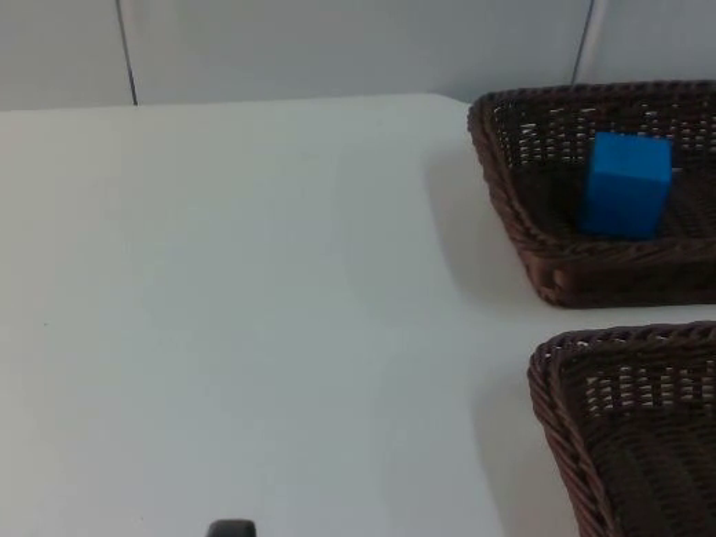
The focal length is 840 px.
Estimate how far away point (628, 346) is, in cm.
47.1
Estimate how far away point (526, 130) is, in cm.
63.9
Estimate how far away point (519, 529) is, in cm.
45.8
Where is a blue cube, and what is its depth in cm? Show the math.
Position in the image: (629, 183)
Endpoints: (587, 180), (668, 192)
Size in the image = √((668 - 587)² + (192 - 180)²) = 82 px
Actual size ≈ 5.2 cm
Distance = focal length · actual size / size in the image = 840 · 5.2 / 82 = 53.3 cm
